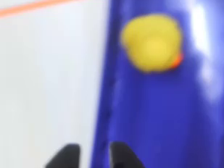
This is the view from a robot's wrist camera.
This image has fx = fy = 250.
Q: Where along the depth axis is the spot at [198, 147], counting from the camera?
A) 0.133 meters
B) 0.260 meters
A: B
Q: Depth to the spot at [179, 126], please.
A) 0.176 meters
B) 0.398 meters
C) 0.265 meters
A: C
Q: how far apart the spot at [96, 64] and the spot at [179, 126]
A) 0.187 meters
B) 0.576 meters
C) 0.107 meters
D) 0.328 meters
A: C
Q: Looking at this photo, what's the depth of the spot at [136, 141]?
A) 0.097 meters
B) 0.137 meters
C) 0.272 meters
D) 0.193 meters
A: C
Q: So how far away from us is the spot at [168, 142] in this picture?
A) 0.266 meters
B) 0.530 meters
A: A
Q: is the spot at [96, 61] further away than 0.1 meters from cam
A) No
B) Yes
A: B
